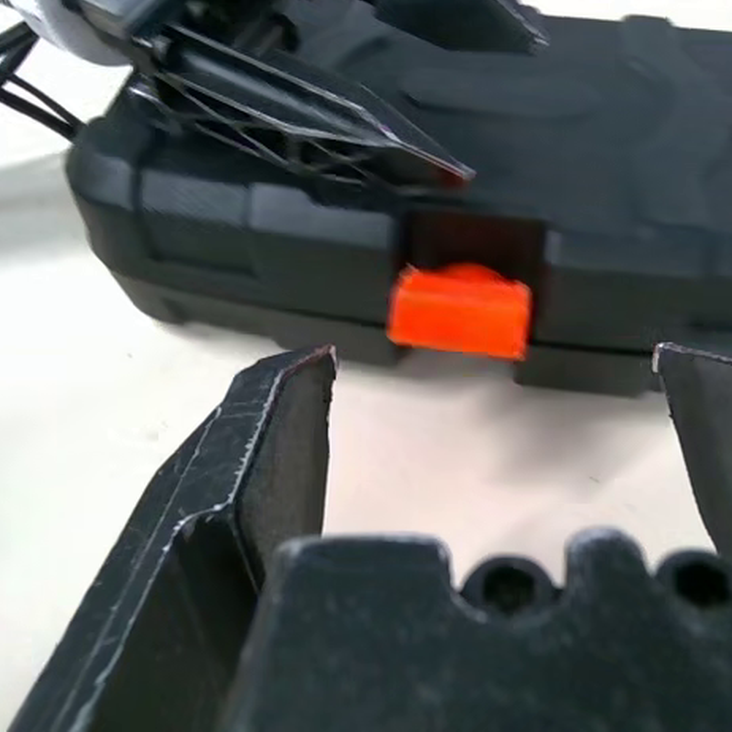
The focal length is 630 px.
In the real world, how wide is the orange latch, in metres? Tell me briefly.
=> To grasp the orange latch, the gripper must open about 0.033 m.
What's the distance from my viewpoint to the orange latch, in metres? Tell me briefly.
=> Along the camera's viewing axis, the orange latch is 0.148 m out.
